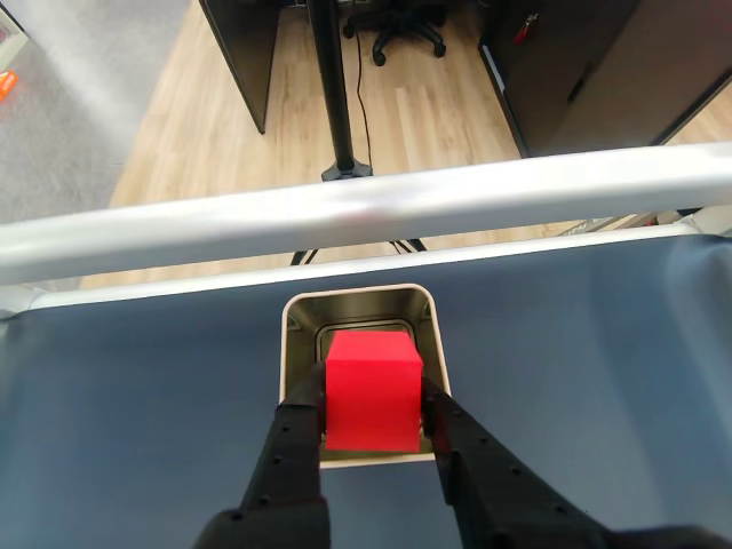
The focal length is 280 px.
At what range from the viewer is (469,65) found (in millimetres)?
1524

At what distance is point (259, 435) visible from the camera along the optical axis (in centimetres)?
20.7

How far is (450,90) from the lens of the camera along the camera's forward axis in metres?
1.484

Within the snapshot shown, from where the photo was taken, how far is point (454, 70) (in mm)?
1521

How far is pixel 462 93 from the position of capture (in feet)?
4.840

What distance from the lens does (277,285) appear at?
234 millimetres

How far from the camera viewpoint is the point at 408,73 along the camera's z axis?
153.4cm

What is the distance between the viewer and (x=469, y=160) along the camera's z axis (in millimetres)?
1350
